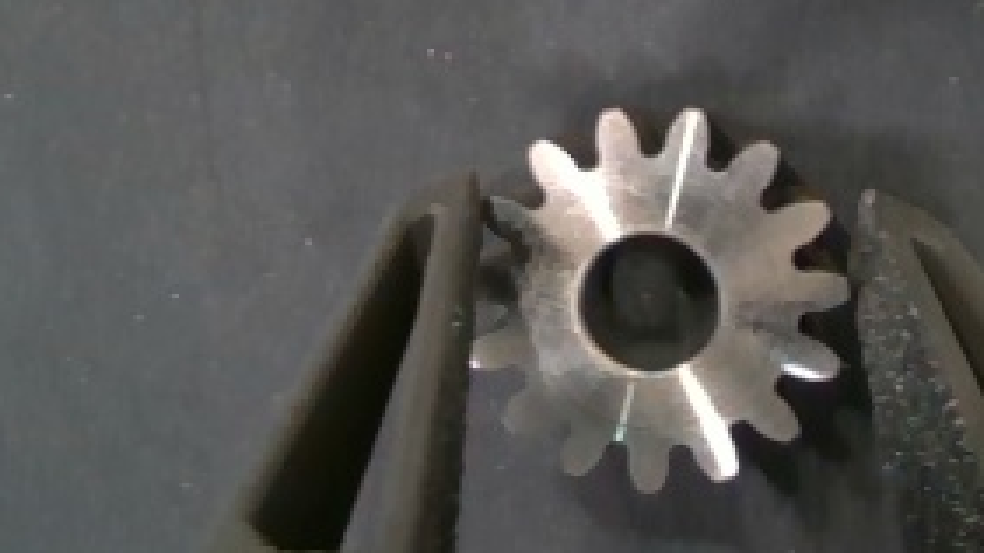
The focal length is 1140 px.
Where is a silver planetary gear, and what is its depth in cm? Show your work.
Pixel: (653, 341)
Edges: (641, 484), (686, 112)
Apparent size = sqrt((686 - 641)**2 + (484 - 112)**2) = 375 px
True size ~ 4.2 cm
Distance = focal length * true size / apparent size = 1140 * 4.2 / 375 = 12.8 cm
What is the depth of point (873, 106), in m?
0.140
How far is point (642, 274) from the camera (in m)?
0.132
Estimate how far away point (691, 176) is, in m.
0.125
